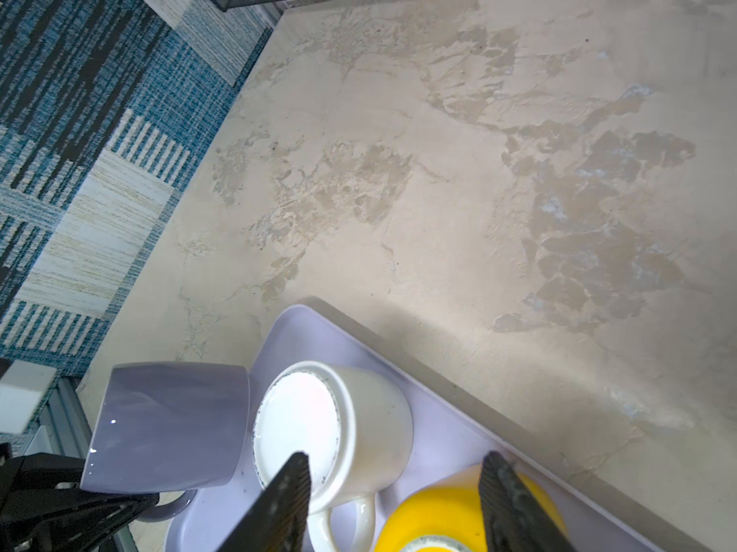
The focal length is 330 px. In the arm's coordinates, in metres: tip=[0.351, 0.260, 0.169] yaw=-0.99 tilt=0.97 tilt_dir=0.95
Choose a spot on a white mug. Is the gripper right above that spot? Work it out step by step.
White mug: pixel (350, 424)
Where the gripper would land: (500, 455)
Offset right in the picture: about -0.065 m
Offset up in the picture: about 0.018 m
Picture right, in the arm's axes = (cos(yaw), sin(yaw)) = (cos(-0.99), sin(-0.99)) = (0.549, -0.836)
Picture up, in the arm's axes = (-sin(yaw), cos(yaw)) = (0.836, 0.549)
Move = offset right * picture right + offset up * picture up = -0.065 * (0.549, -0.836) + 0.018 * (0.836, 0.549) = (-0.021, 0.064) m
New position = tip + move = (0.351, 0.260) + (-0.021, 0.064) = (0.330, 0.324) m
Length of the move = sqrt((-0.021)^2 + 0.064^2) = 0.067 m
Lined up (within 0.02 m)? 0.067 >= 0.02, so no
